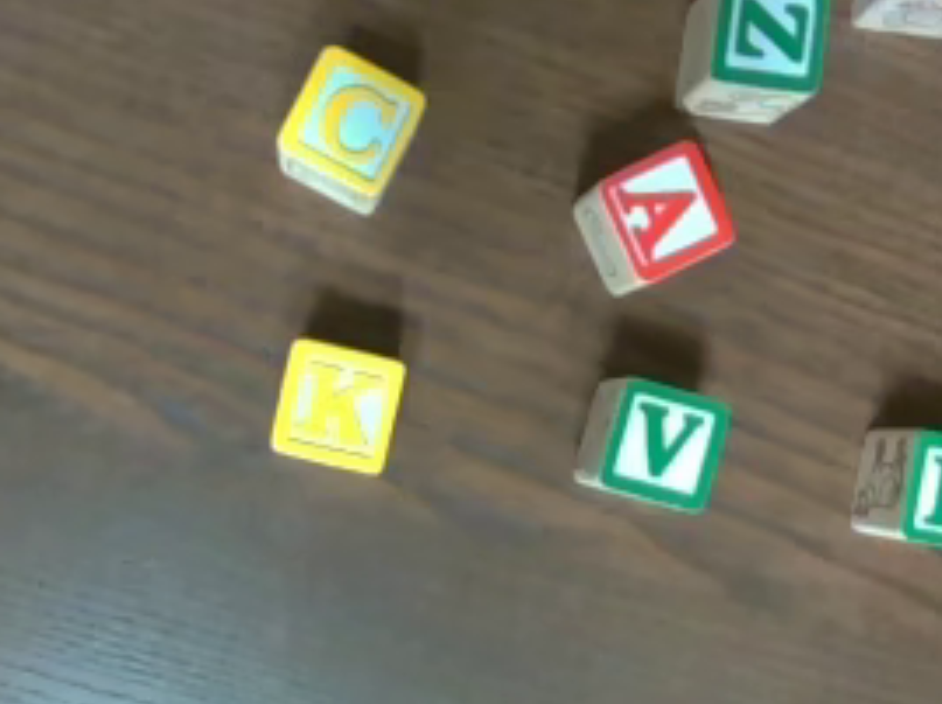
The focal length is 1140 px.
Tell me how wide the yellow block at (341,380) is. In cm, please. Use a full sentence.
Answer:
Edge to edge, the yellow block at (341,380) spans 3.0cm.
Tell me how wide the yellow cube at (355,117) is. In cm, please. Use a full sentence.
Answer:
Edge to edge, the yellow cube at (355,117) spans 3.0cm.
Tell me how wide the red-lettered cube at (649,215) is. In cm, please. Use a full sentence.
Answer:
Edge to edge, the red-lettered cube at (649,215) spans 3.6cm.
